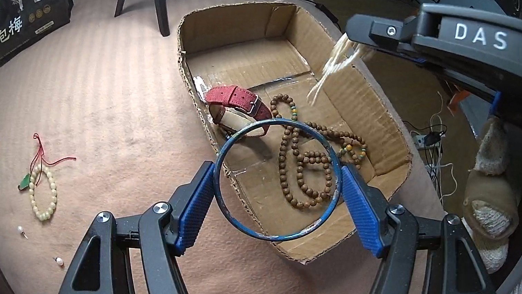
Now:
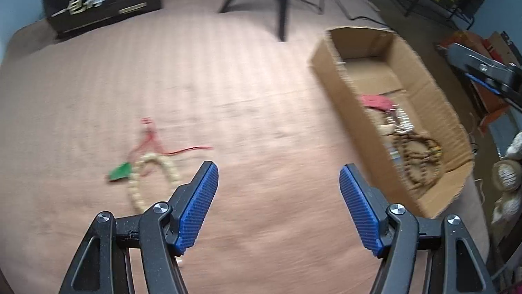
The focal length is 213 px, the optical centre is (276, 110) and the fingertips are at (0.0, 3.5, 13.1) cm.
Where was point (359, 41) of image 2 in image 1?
[248, 20]
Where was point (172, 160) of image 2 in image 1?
[50, 170]
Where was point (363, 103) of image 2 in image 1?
[205, 98]
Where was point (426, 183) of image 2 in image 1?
[330, 196]
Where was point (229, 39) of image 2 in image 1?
[111, 44]
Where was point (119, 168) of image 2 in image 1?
[24, 179]
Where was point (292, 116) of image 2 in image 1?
[147, 120]
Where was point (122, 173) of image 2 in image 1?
[26, 182]
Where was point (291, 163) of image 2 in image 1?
[138, 173]
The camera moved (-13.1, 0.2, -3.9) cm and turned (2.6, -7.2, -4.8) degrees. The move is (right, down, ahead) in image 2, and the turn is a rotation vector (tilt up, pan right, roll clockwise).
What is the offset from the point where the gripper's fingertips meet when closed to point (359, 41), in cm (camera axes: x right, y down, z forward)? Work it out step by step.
Match in image 1: (248, 20)
Lens distortion: too large to triangulate
Depth by eye ~ 30.4 cm
Right of the camera ~ 12.9 cm
Down from the camera ~ -10.8 cm
From the fingertips = (right, down, depth) - fingertips = (12.9, -10.8, 30.4) - (0.0, 3.5, 13.1) = (12.9, -14.3, 17.3) cm
Between the fingers? no
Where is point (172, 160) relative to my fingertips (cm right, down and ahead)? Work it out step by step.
Match in image 1: (50, 170)
Lens distortion: too large to triangulate
Depth by eye ~ 19.2 cm
Right of the camera ~ -10.5 cm
Down from the camera ~ 5.0 cm
From the fingertips = (right, down, depth) - fingertips = (-10.5, 5.0, 19.2) - (0.0, 3.5, 13.1) = (-10.5, 1.5, 6.1) cm
Between the fingers? no
